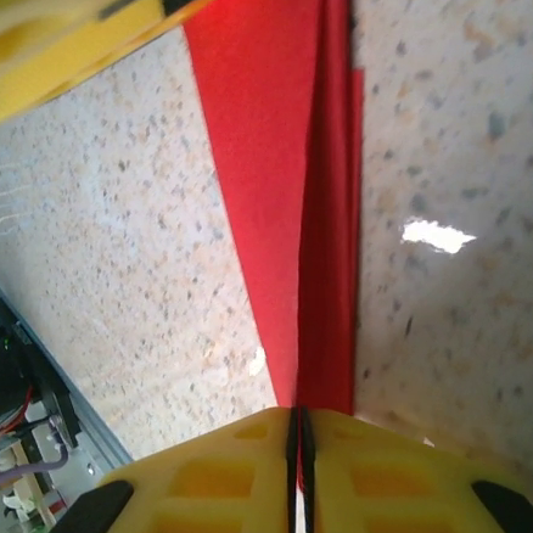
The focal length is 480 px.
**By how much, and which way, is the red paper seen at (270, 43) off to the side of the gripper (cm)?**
left by 0.5 cm

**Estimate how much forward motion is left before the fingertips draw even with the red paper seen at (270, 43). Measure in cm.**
around 1.7 cm

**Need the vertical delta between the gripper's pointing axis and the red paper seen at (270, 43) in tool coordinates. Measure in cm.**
up by 6.9 cm

